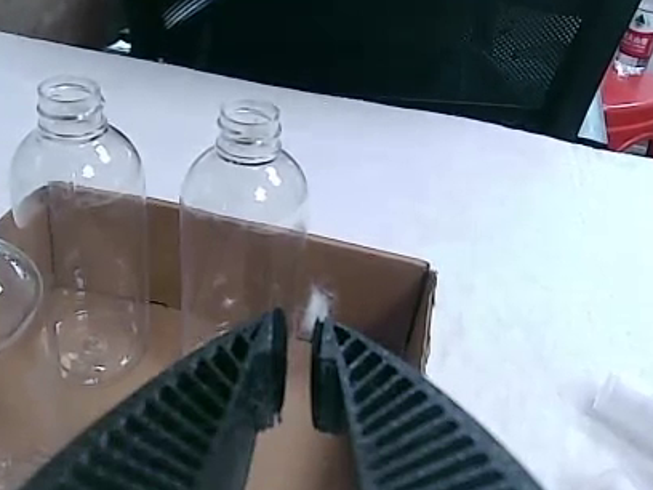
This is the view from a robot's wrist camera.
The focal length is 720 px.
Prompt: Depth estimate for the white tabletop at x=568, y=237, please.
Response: ~39.3 cm.

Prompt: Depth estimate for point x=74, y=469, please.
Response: ~9.3 cm.

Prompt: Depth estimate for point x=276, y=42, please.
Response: ~71.8 cm.

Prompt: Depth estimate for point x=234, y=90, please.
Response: ~49.5 cm.

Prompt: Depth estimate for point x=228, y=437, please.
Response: ~10.5 cm.

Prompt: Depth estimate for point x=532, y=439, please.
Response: ~28.2 cm.

